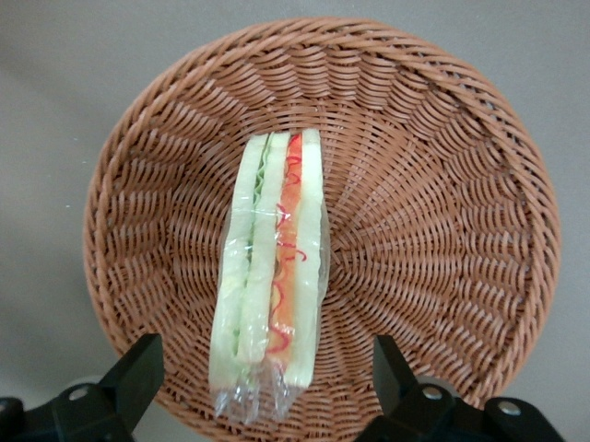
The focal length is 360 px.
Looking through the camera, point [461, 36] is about 0.236 m away.
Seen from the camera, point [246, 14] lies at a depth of 0.239 m.
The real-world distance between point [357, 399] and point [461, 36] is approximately 0.270 m.
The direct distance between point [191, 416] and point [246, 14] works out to 0.282 m.
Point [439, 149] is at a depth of 0.236 m.
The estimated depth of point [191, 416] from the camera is 0.253 m.
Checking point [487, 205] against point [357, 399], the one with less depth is point [487, 205].
